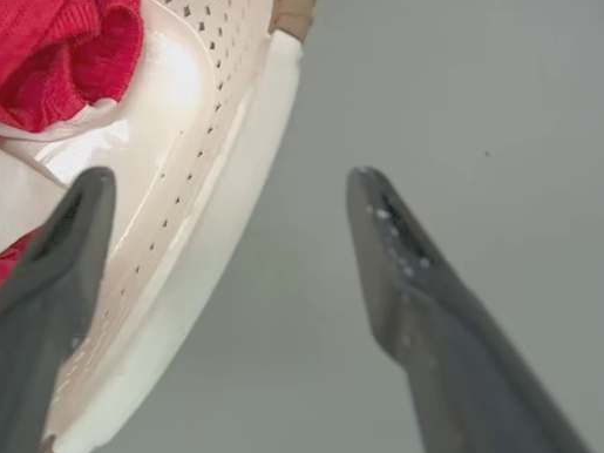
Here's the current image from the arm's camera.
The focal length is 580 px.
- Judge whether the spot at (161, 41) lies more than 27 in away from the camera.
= nope
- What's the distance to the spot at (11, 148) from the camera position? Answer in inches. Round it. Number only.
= 11
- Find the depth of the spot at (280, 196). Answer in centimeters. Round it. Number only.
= 31
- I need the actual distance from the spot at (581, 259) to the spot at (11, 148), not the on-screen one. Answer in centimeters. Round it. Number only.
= 31
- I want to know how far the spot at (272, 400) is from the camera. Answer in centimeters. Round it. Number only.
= 30
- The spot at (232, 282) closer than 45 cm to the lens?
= yep
